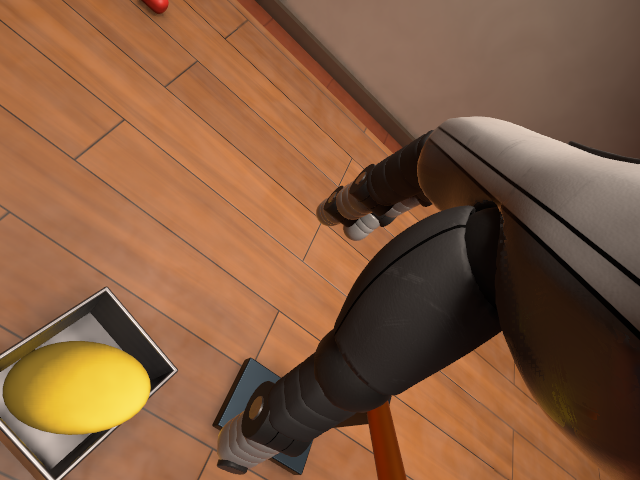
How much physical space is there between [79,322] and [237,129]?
396mm

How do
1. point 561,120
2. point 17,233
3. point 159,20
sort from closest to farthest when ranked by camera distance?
point 17,233
point 159,20
point 561,120

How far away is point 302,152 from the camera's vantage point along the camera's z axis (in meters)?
0.783

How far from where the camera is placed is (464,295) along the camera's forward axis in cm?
8.1

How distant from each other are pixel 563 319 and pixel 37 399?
0.422 metres

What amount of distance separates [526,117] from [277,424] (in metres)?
2.754

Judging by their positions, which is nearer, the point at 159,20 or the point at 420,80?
the point at 159,20

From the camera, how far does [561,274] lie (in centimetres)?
6.1

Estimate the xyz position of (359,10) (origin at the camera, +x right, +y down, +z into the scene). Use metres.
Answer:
(0.222, -1.290, 2.340)

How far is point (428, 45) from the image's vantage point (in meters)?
2.352

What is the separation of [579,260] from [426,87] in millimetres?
2699

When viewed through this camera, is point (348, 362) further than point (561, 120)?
No

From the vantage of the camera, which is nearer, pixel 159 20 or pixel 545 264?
pixel 545 264

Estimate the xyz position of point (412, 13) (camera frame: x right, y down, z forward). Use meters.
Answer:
(0.503, -1.232, 2.264)

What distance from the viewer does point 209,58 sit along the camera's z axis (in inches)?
28.78

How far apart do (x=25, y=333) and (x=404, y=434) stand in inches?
21.29

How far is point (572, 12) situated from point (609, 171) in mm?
2546

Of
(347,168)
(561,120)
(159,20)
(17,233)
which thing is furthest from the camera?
(561,120)

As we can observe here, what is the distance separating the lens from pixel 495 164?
91 mm

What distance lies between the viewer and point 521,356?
0.230 feet

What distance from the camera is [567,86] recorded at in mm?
2269

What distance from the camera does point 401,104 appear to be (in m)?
2.649

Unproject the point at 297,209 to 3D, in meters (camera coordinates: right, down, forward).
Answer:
(-0.039, -0.052, 0.716)
